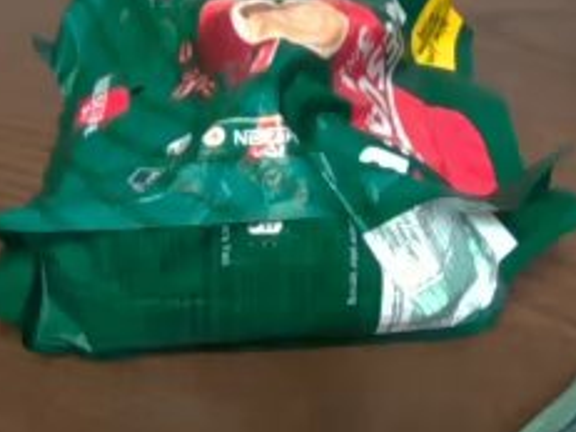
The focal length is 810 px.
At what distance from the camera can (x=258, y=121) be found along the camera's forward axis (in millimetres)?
280

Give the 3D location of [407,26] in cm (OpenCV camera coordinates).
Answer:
(6.1, -9.6, 40.1)

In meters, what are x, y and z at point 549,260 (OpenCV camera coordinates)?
(0.116, 0.019, 0.356)

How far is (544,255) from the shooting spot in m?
0.36

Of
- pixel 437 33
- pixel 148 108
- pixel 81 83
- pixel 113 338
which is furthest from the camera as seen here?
pixel 437 33

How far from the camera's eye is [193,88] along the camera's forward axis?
1.060 feet

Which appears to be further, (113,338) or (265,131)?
(113,338)

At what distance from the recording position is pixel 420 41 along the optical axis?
40.9 centimetres

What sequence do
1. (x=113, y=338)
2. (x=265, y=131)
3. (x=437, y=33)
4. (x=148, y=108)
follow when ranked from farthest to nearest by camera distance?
(x=437, y=33), (x=148, y=108), (x=113, y=338), (x=265, y=131)

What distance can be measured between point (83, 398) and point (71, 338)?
2.2 cm

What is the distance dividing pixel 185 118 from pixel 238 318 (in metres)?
0.08

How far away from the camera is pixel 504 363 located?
315 mm

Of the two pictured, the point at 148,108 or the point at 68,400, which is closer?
the point at 68,400

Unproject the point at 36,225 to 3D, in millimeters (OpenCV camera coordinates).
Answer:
(-83, 3, 274)

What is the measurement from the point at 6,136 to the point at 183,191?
0.592ft

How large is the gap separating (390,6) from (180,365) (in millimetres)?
193

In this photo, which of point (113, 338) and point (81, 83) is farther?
point (81, 83)

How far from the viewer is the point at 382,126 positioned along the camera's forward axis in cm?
34.2

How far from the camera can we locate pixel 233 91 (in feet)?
0.97

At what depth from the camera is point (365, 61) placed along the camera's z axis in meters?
0.35

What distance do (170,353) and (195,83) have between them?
0.344 feet

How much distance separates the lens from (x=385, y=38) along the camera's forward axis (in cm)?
36.6

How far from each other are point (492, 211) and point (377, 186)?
0.05 metres
